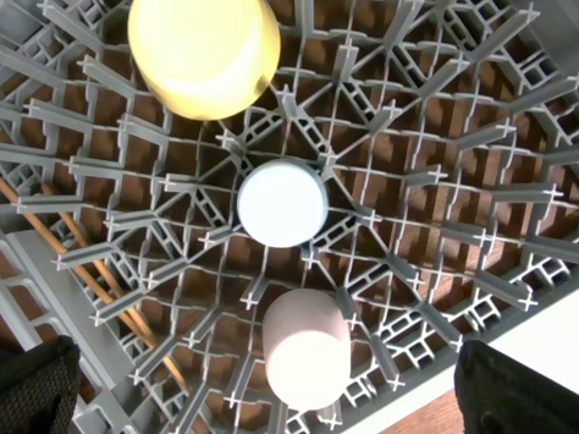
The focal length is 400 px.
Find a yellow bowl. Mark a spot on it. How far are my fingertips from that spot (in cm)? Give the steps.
Where the fingertips would meet: pixel (264, 358), depth ≈ 9.5 cm
Yellow bowl: pixel (202, 36), depth ≈ 28.1 cm
Forward = object depth − fingertip depth = 28.1 − 9.5 = 18.6 cm
Right of the fingertips ≈ -4.5 cm
Down from the fingertips ≈ -16.0 cm
Straight-line distance = √(forward² + right² + down²) = √(18.6² + (-4.5)² + (-16.0)²) = 24.9 cm
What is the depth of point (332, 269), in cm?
36.6
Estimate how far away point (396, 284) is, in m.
0.36
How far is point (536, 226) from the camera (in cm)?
33.8
